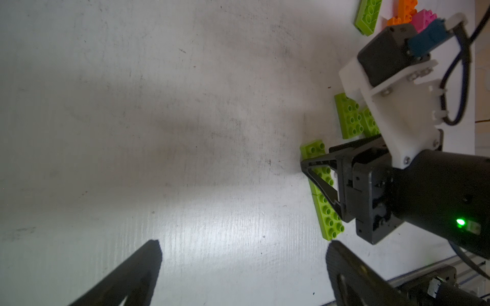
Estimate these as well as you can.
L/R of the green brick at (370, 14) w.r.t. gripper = Right
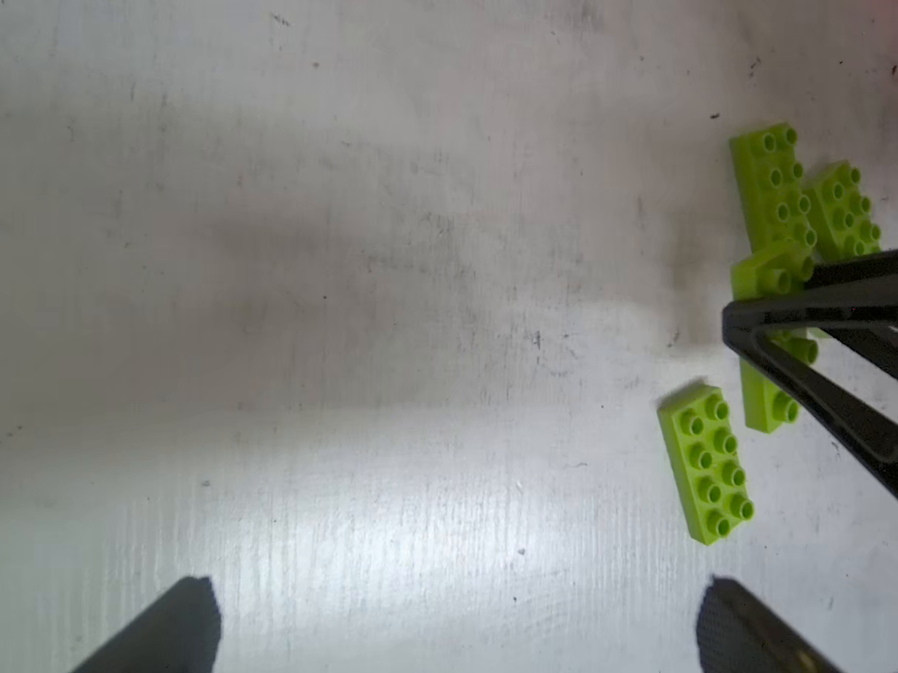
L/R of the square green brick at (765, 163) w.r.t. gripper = Right
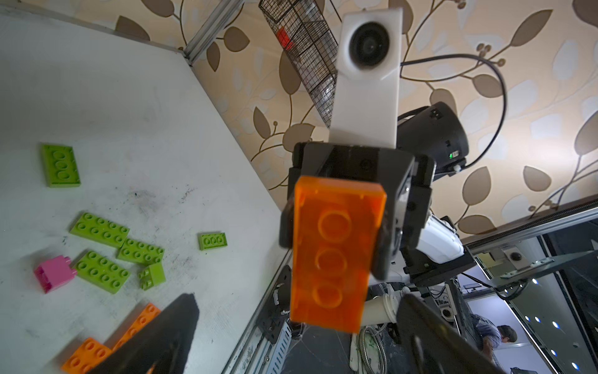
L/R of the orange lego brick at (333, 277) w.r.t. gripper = Right
